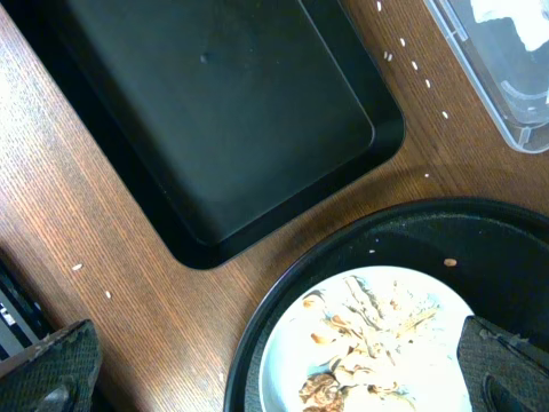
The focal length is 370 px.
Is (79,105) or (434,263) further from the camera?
(434,263)

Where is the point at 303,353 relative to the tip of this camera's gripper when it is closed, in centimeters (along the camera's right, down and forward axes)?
(2.3, 8.6, 20.8)

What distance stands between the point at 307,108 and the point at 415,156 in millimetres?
96

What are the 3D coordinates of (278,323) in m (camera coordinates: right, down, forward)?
(0.003, 0.093, 0.294)

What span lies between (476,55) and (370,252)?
0.18m

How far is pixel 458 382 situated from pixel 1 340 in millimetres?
371

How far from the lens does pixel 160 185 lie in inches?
11.53

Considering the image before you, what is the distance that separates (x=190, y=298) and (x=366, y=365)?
15.4 centimetres

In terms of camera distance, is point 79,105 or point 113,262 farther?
point 113,262

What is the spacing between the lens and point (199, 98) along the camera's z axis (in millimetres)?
286

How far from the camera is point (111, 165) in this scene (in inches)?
10.33

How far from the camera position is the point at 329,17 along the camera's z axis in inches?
10.73

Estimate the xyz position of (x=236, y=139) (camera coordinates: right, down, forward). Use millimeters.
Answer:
(-30, -52, 291)

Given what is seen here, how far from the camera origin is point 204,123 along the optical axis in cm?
28.8

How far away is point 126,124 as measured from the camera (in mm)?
286

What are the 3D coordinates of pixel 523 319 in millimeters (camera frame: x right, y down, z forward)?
(215, 98, 312)

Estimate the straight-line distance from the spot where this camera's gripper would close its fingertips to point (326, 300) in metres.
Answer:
0.21

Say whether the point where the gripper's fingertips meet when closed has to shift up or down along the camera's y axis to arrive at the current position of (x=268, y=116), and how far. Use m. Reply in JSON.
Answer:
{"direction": "up", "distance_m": 0.104}

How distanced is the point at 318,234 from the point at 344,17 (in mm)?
162

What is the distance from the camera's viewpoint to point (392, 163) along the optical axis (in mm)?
298

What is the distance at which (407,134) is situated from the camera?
0.969ft

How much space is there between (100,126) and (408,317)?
28.1cm

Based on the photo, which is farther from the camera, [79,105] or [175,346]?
[175,346]

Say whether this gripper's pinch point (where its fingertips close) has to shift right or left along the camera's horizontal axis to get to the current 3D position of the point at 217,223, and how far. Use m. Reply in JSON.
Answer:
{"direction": "left", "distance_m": 0.046}

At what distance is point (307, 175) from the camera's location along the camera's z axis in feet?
0.97
